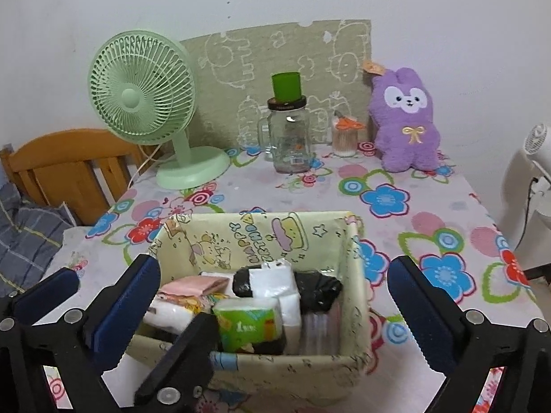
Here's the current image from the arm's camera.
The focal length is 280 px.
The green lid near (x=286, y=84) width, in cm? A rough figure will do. 5 centimeters
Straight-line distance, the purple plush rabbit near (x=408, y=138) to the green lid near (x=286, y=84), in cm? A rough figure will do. 24 centimeters
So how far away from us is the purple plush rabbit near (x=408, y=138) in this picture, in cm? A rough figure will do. 46 centimeters
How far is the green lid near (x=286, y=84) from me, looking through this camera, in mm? 461 millimeters
